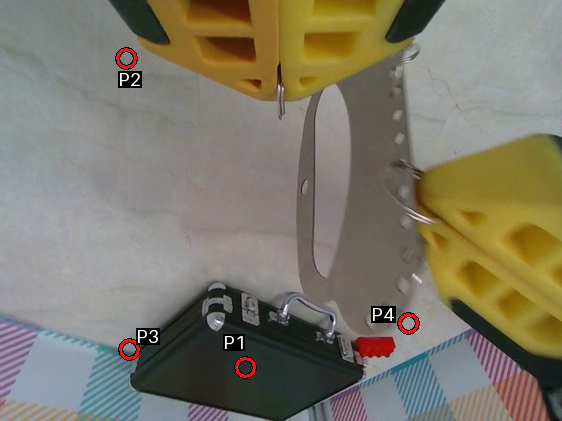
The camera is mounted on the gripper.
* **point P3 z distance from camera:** 52.6 cm
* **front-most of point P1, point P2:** point P2
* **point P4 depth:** 57.4 cm
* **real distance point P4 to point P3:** 44.9 cm
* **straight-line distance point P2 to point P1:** 39.7 cm
